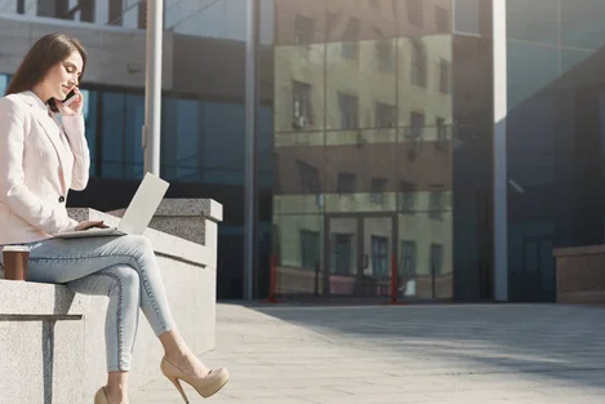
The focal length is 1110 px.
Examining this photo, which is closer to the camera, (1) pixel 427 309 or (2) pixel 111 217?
(2) pixel 111 217

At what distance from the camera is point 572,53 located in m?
28.1

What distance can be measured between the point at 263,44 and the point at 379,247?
239 inches

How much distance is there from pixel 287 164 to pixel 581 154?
7333 millimetres

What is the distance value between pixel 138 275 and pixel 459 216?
73.0ft

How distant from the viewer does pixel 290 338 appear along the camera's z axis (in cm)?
1103

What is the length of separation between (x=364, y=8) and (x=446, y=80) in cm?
269

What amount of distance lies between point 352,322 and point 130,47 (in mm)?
18321

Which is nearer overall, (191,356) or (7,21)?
(191,356)

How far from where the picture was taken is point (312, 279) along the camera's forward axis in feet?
87.2

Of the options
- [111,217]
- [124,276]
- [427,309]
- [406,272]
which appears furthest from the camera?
[406,272]

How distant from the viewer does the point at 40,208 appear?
4727 millimetres

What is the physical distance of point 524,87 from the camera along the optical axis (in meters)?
27.5

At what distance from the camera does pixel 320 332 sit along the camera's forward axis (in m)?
11.7

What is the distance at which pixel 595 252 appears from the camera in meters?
17.4

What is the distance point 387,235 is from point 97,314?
840 inches

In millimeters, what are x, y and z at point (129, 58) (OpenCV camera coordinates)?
(-4686, -3882, 29993)

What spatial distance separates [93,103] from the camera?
30534 millimetres

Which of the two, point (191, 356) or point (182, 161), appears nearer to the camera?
point (191, 356)

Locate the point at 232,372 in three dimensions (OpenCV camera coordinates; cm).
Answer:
(-51, 124, 806)

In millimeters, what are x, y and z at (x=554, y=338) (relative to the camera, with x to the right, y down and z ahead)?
(2524, 1372, 11200)

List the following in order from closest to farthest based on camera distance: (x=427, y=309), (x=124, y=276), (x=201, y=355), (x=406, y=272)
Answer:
(x=124, y=276) < (x=201, y=355) < (x=427, y=309) < (x=406, y=272)

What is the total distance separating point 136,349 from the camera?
6.79m
